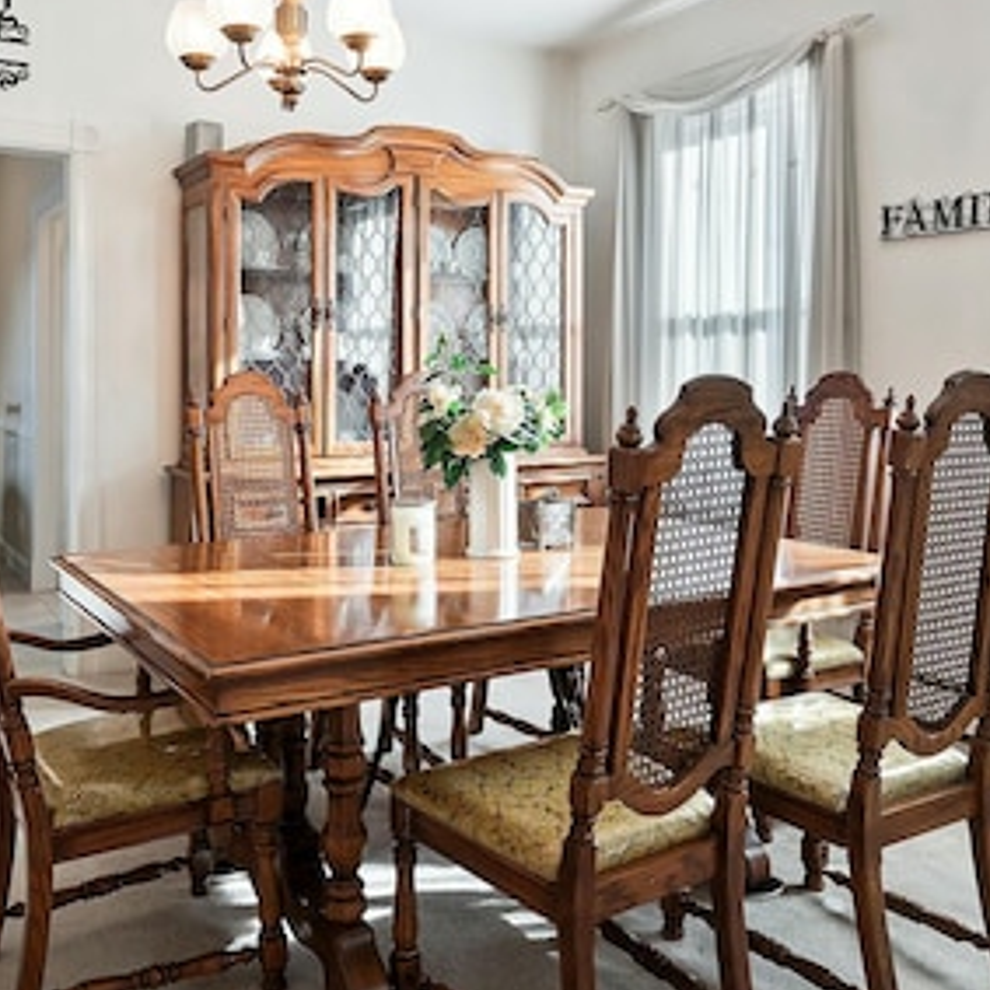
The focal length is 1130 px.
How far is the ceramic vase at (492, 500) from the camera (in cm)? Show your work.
Endpoints: (491, 461), (492, 559)
Physical span ≈ 22.8 cm
Apparent span = √((492 − 491)² + (559 − 461)²) = 98 px
Distance from the camera = focal length × physical span / apparent span = 1130 × 22.8 / 98 = 262.9 cm
